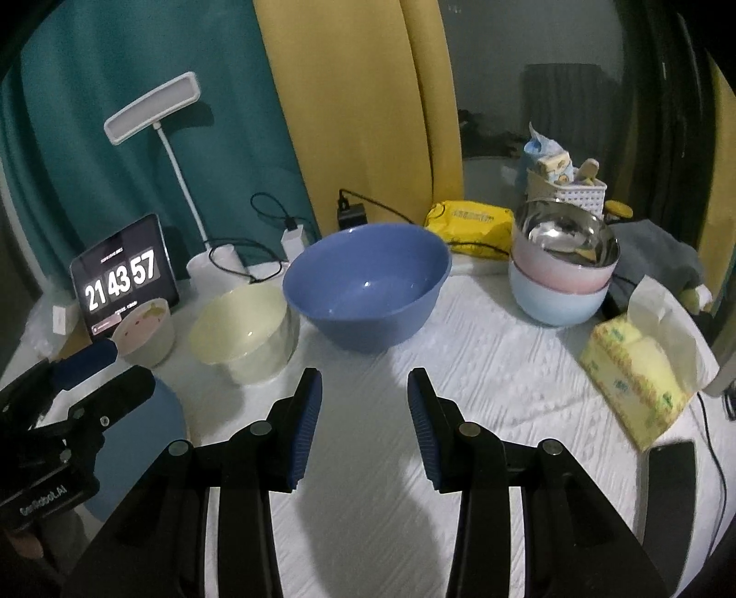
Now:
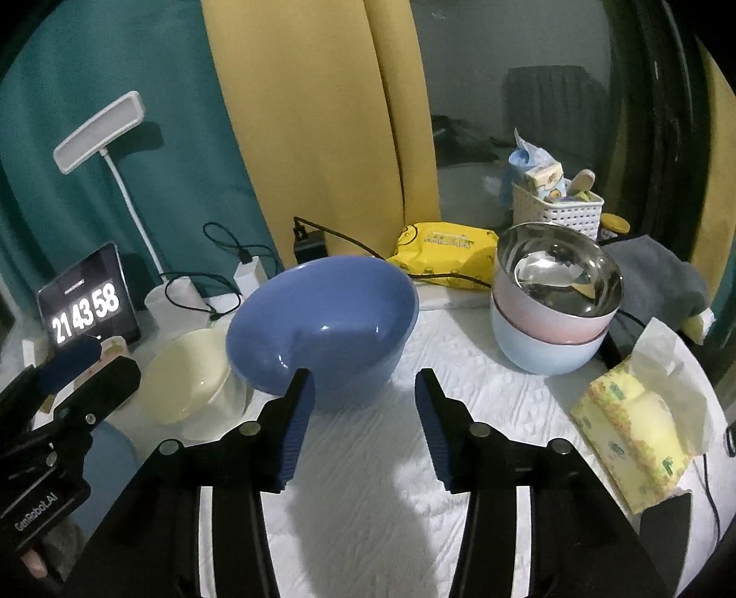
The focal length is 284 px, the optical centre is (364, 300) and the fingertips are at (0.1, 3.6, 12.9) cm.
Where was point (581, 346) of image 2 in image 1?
[586, 296]
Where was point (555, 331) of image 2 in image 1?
[565, 282]
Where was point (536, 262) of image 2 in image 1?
[546, 232]
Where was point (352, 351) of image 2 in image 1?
[390, 304]
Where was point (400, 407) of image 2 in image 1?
[433, 351]
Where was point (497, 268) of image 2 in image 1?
[514, 235]
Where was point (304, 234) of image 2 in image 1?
[347, 205]
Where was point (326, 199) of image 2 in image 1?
[364, 178]
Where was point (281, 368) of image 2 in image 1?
[326, 317]
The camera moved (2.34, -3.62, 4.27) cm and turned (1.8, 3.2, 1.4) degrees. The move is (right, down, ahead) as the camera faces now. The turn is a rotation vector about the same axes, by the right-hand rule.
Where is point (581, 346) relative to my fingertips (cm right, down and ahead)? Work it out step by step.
Match in image 1: (586, 296)
Lens distortion: too large to triangulate
Depth by eye ≈ 16.3 cm
Right of the camera ≈ 16.1 cm
Down from the camera ≈ 3.4 cm
Offset = (right, down, depth) - fingertips = (16.1, 3.4, 16.3) - (0.1, 3.6, 12.9) = (16.0, -0.2, 3.4) cm
Between the fingers? no
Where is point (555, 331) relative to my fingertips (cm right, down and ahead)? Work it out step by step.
Match in image 1: (565, 282)
Lens distortion: too large to triangulate
Depth by eye ≈ 16.5 cm
Right of the camera ≈ 13.4 cm
Down from the camera ≈ 2.2 cm
Offset = (right, down, depth) - fingertips = (13.4, 2.2, 16.5) - (0.1, 3.6, 12.9) = (13.3, -1.4, 3.6) cm
Between the fingers? no
